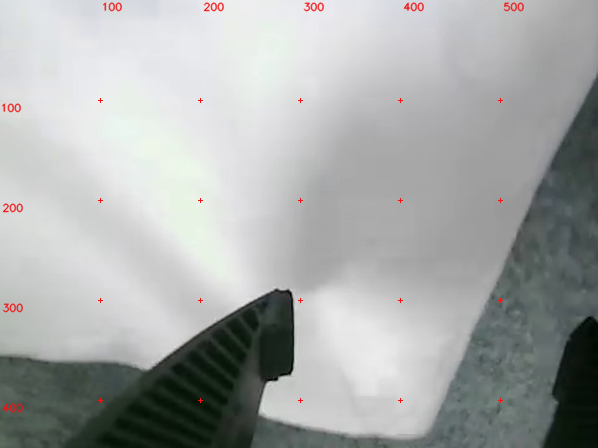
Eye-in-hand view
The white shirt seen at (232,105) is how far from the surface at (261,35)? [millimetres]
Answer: Measured point to point, the surface at (261,35) and the white shirt seen at (232,105) are 17 millimetres apart.
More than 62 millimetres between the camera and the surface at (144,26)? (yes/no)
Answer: yes
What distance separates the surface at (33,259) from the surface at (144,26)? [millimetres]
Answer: The distance of the surface at (33,259) from the surface at (144,26) is about 69 millimetres.
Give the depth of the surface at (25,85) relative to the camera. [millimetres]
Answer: The estimated depth of the surface at (25,85) from the camera is 128 millimetres.
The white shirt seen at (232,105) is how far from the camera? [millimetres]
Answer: By my estimate, the white shirt seen at (232,105) is 127 millimetres from the camera.
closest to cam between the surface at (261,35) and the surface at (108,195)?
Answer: In the depth comparison of the surface at (261,35) and the surface at (108,195), the closer one is the surface at (261,35).
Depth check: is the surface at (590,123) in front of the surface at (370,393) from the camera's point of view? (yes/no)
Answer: yes
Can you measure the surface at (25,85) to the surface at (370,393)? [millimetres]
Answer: Between the surface at (25,85) and the surface at (370,393), the distance is 121 millimetres.
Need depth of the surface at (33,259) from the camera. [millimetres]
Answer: The surface at (33,259) is at a depth of 150 millimetres.
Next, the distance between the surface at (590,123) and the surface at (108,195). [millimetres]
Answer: Going straight from the surface at (590,123) to the surface at (108,195) covers 115 millimetres.
